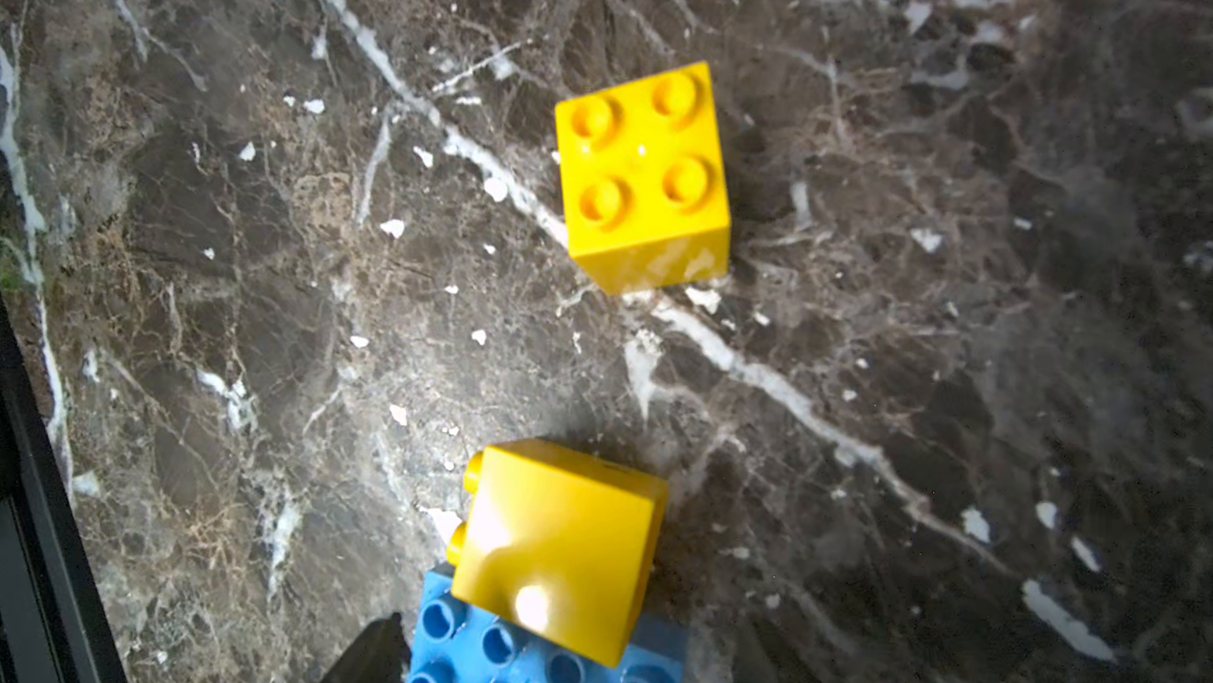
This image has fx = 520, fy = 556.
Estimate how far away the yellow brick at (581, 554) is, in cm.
11.1
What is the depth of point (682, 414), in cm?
13.4
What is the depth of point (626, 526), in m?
0.106
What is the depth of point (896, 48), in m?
0.127
